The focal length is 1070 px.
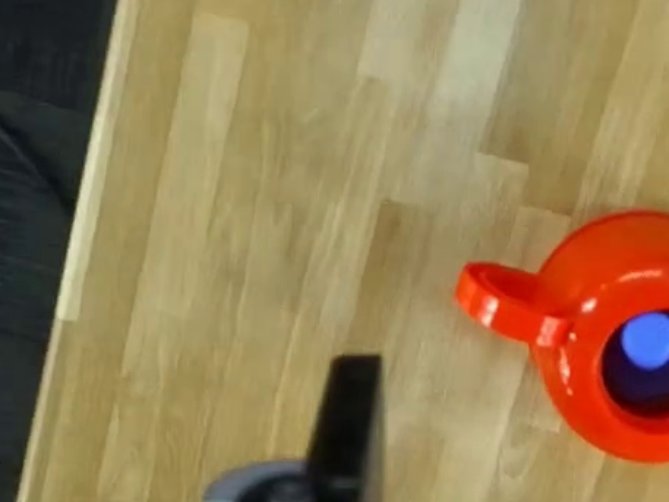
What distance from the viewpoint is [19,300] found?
142.1 centimetres

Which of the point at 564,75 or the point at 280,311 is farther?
the point at 280,311

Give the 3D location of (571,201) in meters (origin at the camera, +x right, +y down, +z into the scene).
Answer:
(0.116, -0.024, 0.515)

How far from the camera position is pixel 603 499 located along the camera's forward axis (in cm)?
55.2

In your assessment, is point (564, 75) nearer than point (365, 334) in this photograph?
Yes

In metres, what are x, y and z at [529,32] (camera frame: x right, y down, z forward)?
(0.091, -0.103, 0.499)

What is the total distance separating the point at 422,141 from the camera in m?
0.519

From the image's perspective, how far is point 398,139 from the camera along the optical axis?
0.521 m

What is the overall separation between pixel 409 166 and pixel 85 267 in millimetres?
172

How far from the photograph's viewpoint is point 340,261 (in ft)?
1.775

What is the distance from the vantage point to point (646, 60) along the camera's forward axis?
0.494 meters

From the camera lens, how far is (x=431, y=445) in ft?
1.832

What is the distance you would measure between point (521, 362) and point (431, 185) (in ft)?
0.334

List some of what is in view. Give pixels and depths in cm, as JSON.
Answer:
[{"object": "red teapot", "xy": [650, 332], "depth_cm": 44.1}]

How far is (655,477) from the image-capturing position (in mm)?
545

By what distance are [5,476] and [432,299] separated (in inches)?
43.41

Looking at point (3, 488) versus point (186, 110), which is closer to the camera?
point (186, 110)

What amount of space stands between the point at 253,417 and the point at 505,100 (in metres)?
0.210
